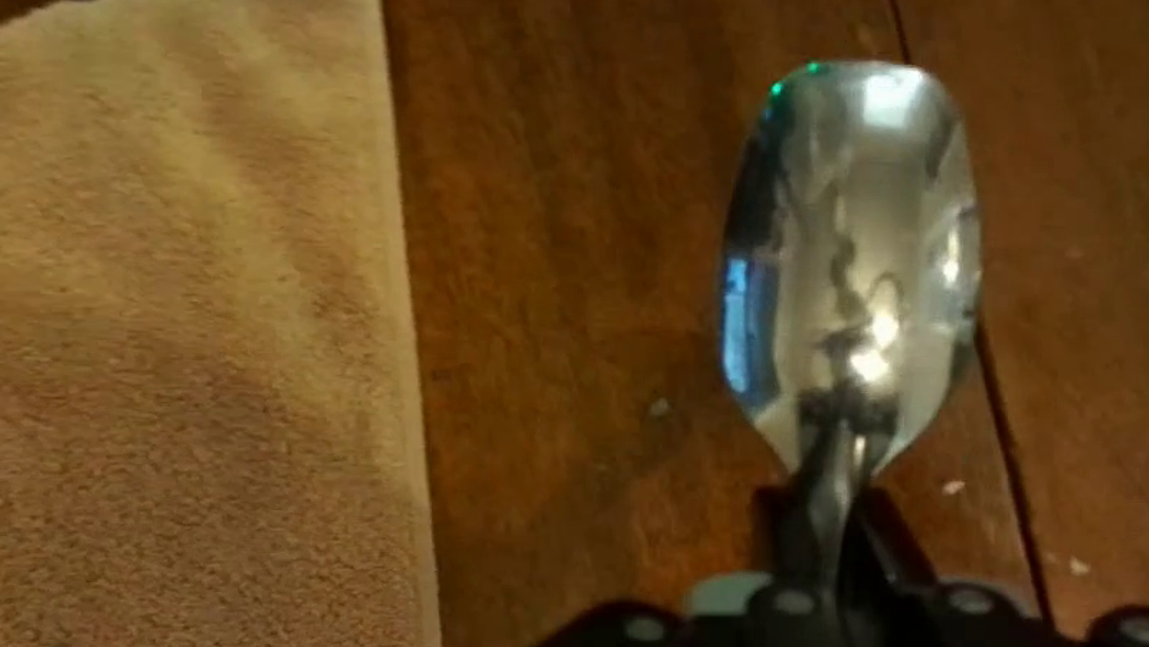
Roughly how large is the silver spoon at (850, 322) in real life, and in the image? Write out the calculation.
Physical size ≈ 6.6 cm
Edges: (850, 62), (850, 509)
Size in pixels = 509 - 62 = 447 px
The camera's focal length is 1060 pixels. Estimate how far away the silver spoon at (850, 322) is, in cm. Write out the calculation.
Distance = focal length × physical size / size in pixels = 1060 × 6.6 / 447 = 15.7 cm
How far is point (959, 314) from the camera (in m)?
0.158
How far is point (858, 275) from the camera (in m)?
0.152
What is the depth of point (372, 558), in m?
0.316
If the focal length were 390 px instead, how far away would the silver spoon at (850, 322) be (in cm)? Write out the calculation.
Distance = focal length × physical size / size in pixels = 390 × 6.6 / 447 = 5.8 cm
